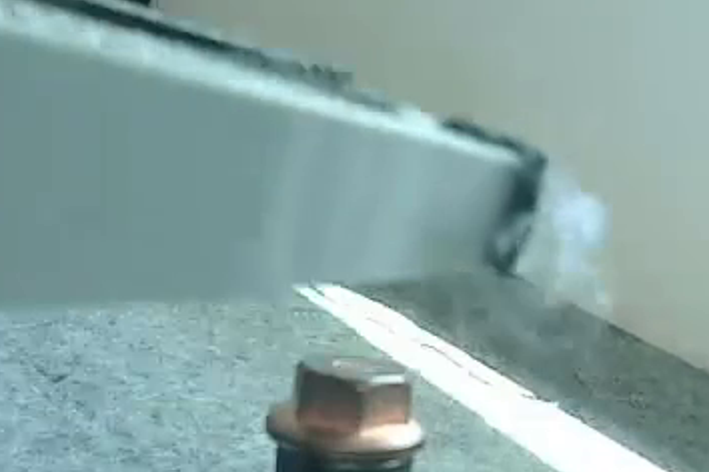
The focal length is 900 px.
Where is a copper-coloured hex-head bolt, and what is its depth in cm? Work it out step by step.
Position in the image: (349, 407)
Endpoints: (345, 357), (345, 455)
Apparent size = 455 − 357 = 98 px
Physical size ≈ 1.2 cm
Distance from the camera = focal length × physical size / apparent size = 900 × 1.2 / 98 = 11.0 cm
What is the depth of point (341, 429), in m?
0.111
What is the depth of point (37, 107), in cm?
6.7
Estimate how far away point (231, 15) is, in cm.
68.1
